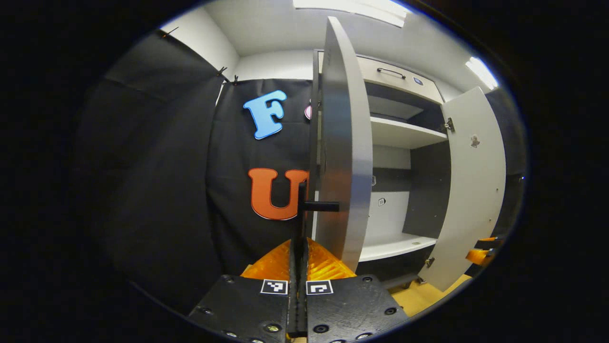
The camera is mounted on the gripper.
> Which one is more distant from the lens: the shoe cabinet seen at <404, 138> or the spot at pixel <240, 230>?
The spot at pixel <240, 230> is deeper.
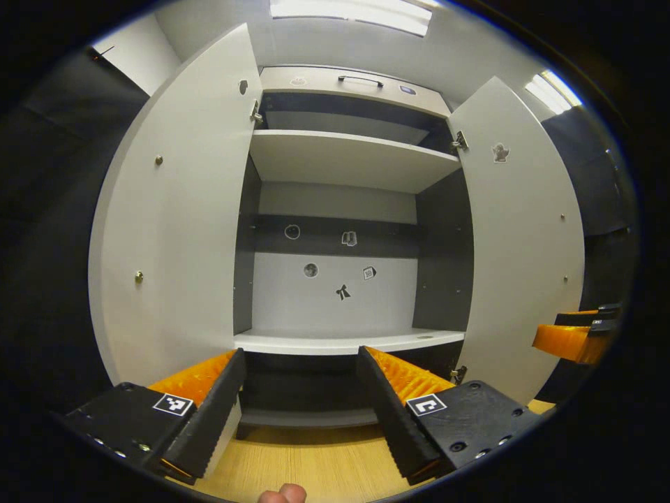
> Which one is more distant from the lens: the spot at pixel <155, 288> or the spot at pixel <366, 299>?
The spot at pixel <366, 299> is deeper.
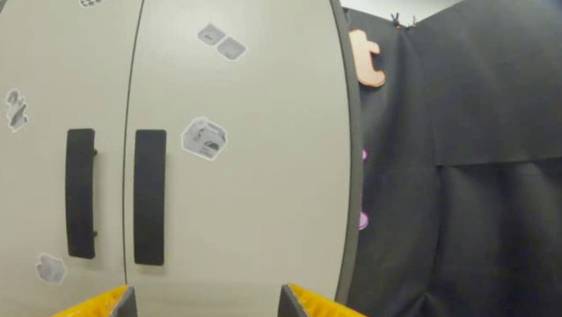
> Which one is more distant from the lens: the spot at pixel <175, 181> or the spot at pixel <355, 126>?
The spot at pixel <355, 126> is deeper.
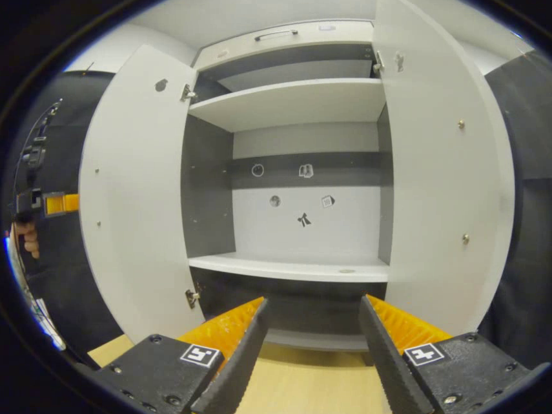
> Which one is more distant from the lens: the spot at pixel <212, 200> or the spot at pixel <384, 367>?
The spot at pixel <212, 200> is deeper.
